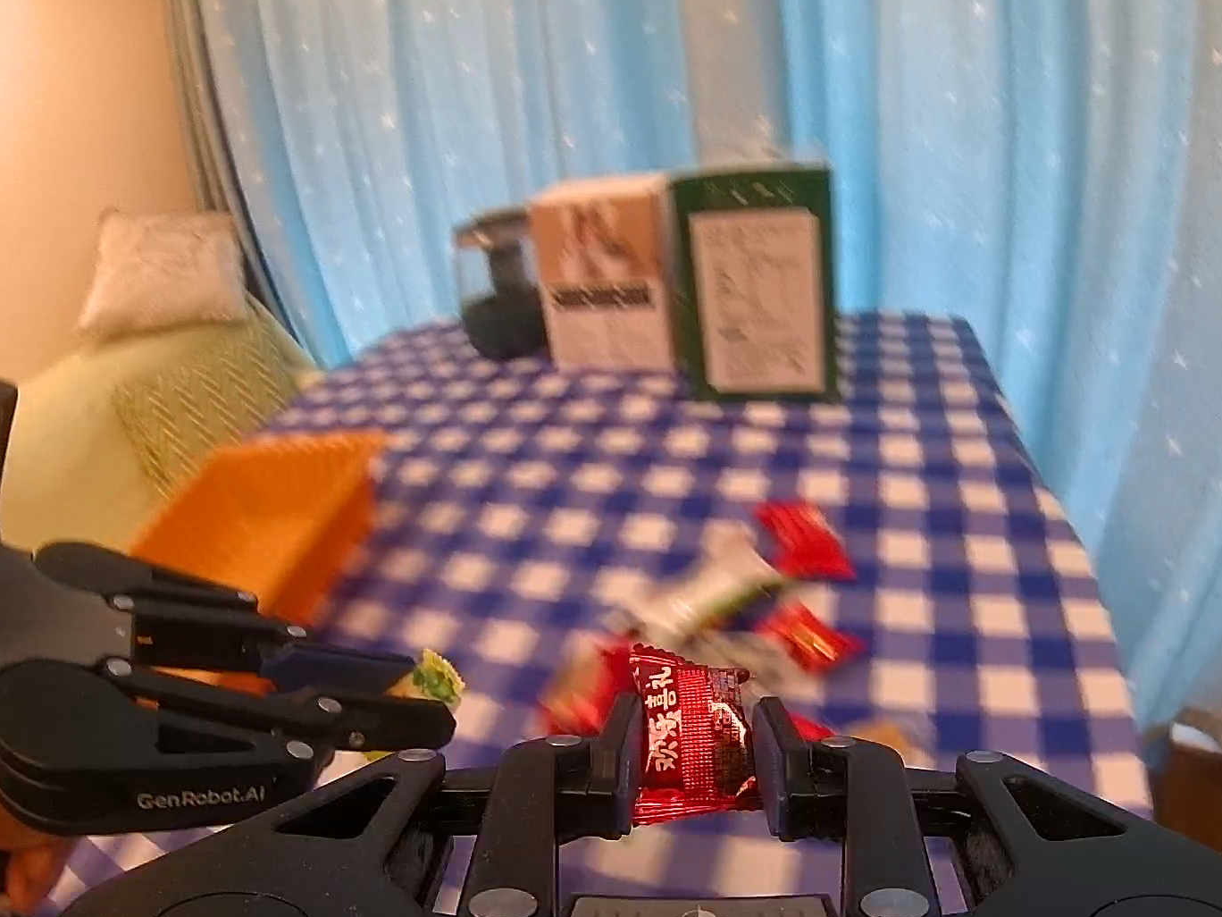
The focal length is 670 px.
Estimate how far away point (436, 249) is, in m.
1.077
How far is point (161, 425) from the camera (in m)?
1.043
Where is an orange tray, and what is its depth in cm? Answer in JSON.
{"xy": [270, 520], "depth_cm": 51.3}
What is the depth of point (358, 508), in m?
0.464
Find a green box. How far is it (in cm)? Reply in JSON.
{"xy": [756, 331], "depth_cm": 52.9}
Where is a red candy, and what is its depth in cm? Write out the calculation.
Position in the image: (811, 552)
Endpoints: (778, 552), (832, 531)
Size in pixels = √((832 - 778)² + (552 - 531)²) = 58 px
Real size ≈ 3.6 cm
Depth = focal length × real size / size in pixels = 670 × 3.6 / 58 = 41.6 cm
